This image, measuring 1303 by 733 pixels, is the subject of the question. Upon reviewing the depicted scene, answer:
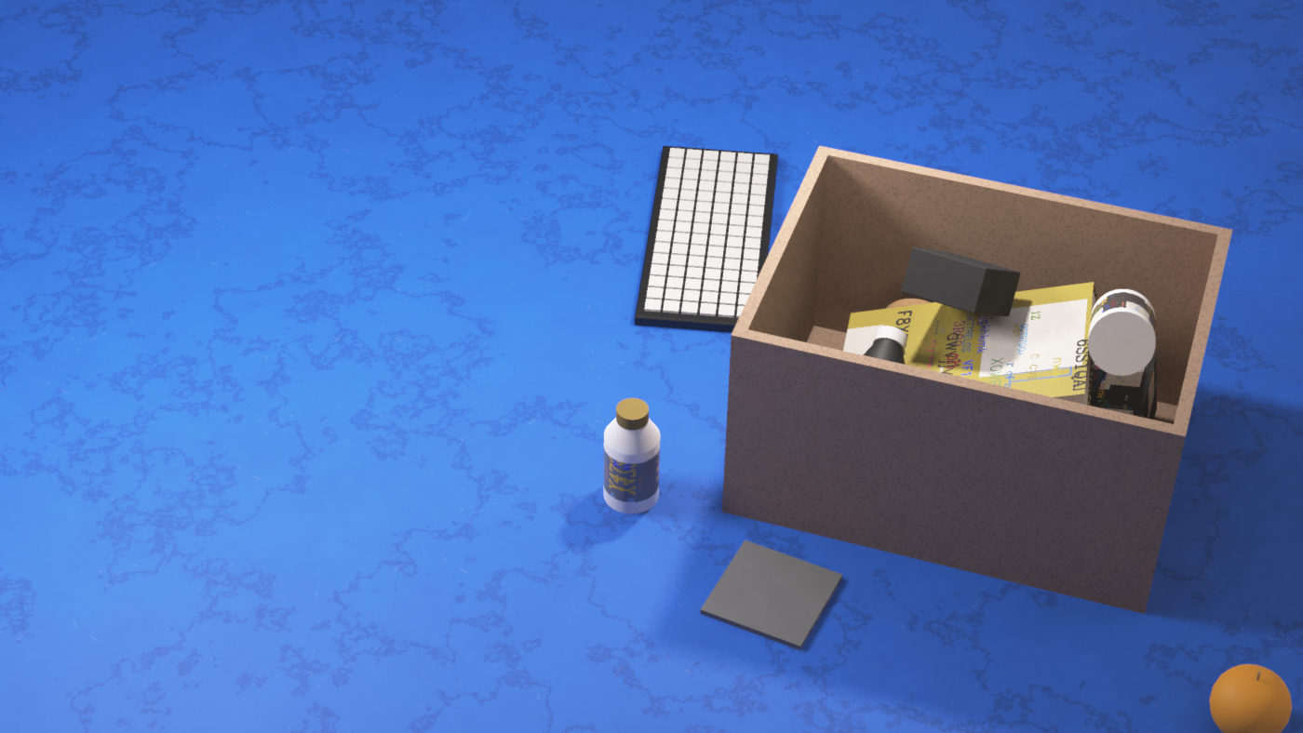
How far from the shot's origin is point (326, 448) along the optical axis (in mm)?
2259

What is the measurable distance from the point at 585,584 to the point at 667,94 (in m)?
0.79

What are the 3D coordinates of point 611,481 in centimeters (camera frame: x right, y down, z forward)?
(-3.7, 10.7, 218.1)

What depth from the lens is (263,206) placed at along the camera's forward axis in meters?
2.54

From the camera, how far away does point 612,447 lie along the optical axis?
2.15m

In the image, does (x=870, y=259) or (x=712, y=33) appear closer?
(x=870, y=259)

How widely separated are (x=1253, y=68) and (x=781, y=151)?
1.959 feet

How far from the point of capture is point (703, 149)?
2.61 m

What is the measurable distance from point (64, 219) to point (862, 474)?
95.4 cm

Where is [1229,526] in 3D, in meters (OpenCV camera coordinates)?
(0.544, 0.151, 2.199)

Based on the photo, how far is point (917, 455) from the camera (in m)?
2.08

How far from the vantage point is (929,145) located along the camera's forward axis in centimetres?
265.1

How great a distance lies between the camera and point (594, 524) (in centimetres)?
218.8

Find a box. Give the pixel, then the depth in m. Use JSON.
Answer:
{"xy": [960, 282], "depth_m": 2.133}

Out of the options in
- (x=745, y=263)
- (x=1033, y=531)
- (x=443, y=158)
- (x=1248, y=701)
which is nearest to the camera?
(x=1248, y=701)

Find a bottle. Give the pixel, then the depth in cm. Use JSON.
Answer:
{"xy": [1121, 332], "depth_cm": 206.5}

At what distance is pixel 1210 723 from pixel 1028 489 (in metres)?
0.25

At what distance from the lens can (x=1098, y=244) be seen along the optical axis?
2.23 metres

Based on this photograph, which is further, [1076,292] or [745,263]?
[745,263]
